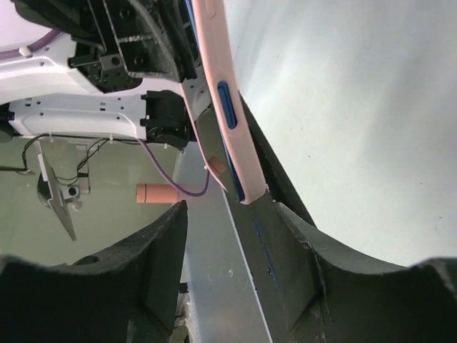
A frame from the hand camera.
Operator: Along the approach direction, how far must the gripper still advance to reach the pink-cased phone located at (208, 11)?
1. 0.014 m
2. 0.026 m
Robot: 2
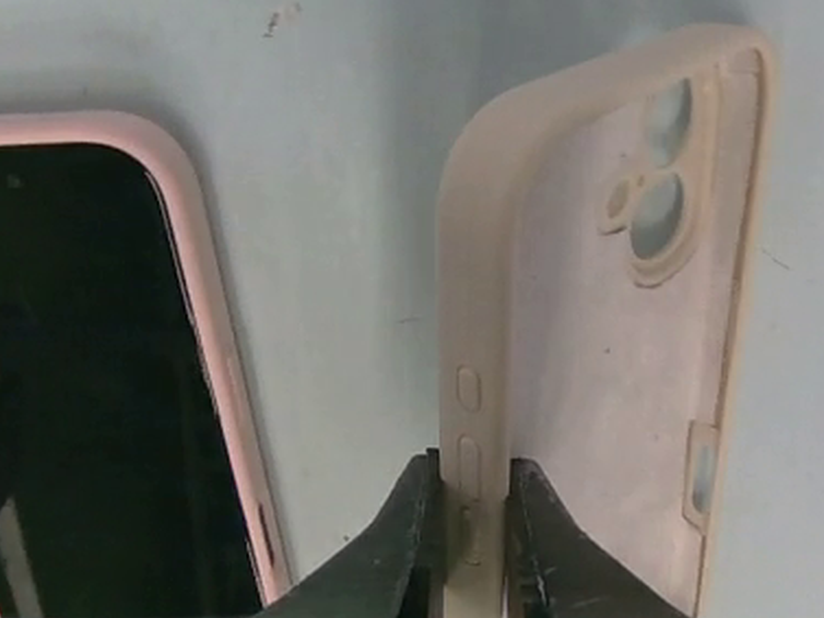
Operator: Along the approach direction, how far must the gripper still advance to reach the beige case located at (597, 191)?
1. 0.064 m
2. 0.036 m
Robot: 2
